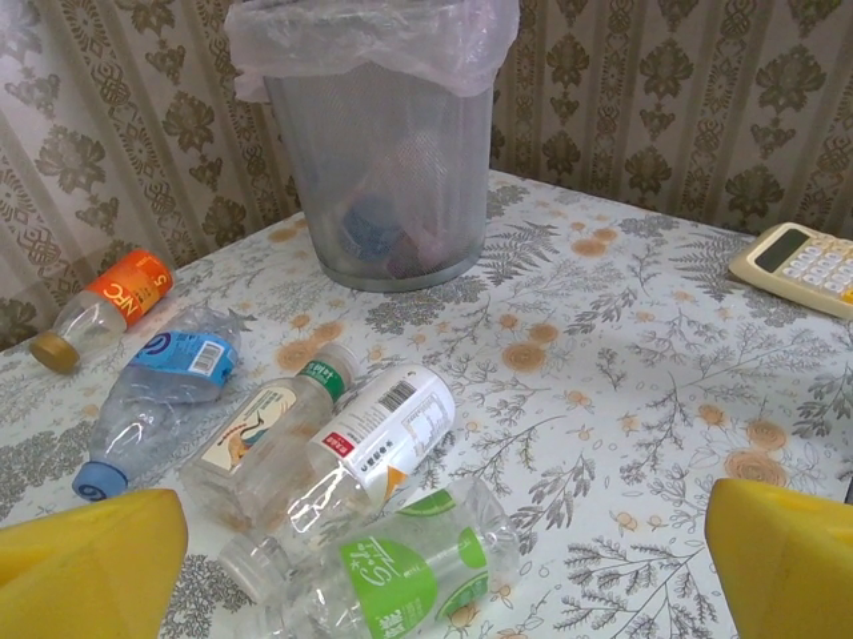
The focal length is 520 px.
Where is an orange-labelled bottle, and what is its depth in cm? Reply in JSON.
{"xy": [113, 302], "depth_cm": 53.6}
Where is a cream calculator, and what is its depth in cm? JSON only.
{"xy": [797, 262], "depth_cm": 53.1}
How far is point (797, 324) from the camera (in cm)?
49.4
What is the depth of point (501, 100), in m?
0.846
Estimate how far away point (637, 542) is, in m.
0.338
